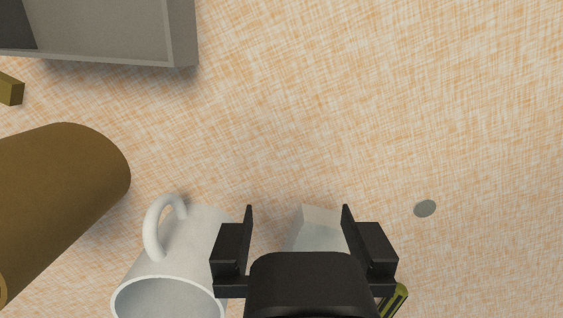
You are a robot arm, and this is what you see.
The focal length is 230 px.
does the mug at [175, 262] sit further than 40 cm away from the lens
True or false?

False

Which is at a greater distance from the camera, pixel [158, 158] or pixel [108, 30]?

Pixel [158, 158]

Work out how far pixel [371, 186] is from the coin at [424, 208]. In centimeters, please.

Approx. 6.5 cm

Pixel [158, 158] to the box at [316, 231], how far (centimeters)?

Approx. 16.2 cm

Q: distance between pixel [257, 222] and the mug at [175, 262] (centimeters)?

Approx. 9.4 cm

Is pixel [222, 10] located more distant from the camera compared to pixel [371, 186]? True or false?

False

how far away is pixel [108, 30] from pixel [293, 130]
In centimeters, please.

Approx. 15.6 cm

